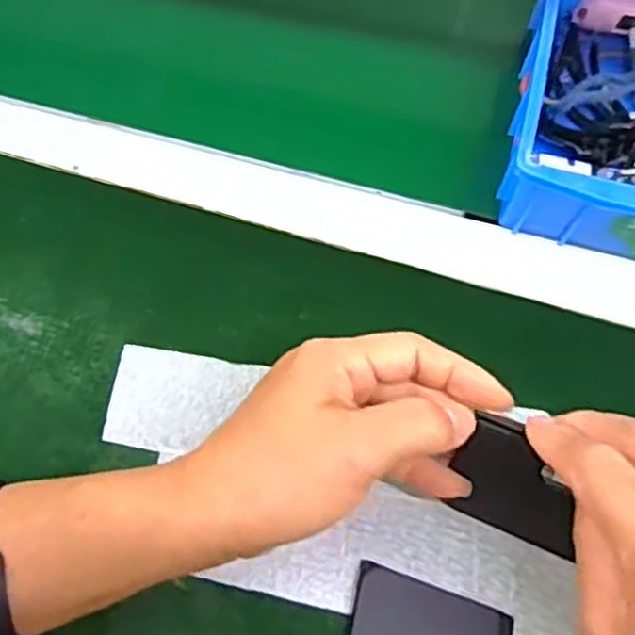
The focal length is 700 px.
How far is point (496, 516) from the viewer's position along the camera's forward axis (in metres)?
0.326

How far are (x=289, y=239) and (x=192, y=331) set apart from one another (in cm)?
7.7

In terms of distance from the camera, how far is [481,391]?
1.031ft

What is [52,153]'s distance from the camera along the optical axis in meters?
0.410

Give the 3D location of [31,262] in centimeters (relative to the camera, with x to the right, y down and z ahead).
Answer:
(-16.6, -3.1, 38.0)

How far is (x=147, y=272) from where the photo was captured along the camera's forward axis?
0.383 meters

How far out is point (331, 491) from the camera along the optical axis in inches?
10.60

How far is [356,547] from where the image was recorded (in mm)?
340

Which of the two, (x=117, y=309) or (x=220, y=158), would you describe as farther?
(x=220, y=158)

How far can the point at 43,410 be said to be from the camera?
1.128 ft

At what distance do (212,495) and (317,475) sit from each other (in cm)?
3.9

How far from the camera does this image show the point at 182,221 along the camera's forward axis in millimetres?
399

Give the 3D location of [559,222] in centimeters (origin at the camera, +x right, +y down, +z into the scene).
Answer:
(11.8, -5.4, 39.2)

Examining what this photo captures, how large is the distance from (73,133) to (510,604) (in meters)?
0.334

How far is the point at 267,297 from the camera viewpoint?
1.265 feet

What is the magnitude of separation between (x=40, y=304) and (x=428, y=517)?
216 mm

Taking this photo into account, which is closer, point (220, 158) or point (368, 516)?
point (368, 516)

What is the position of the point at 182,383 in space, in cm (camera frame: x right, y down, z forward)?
(-7.1, 3.1, 36.0)

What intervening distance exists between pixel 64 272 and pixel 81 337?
41 mm

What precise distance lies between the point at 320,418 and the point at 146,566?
0.275 feet

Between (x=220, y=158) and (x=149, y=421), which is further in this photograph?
(x=220, y=158)
